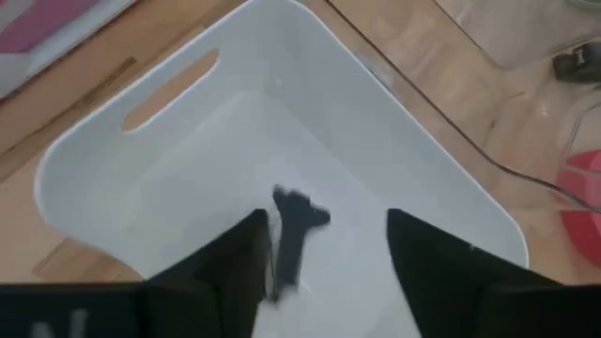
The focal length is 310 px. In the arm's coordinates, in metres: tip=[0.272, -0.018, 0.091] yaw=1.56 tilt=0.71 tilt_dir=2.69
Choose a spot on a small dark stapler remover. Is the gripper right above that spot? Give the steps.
Small dark stapler remover: pixel (295, 230)
Going straight down, the gripper lands at: (267, 240)
Error right in the picture: about 0.018 m
Error up in the picture: about 0.007 m
Picture right, in the arm's axes = (cos(yaw), sin(yaw)) = (cos(1.56), sin(1.56)) = (0.011, 1.000)
Picture up, in the arm's axes = (-sin(yaw), cos(yaw)) = (-1.000, 0.011)
Move = error right * picture right + error up * picture up = 0.018 * (0.011, 1.000) + 0.007 * (-1.000, 0.011) = (-0.007, 0.018) m
Target = tip + move = (0.272, -0.018) + (-0.007, 0.018) = (0.265, 0.000) m
Length of the move = sqrt((-0.007)^2 + 0.018^2) = 0.019 m
Lined up (within 0.02 m)? 0.019 < 0.02, so yes
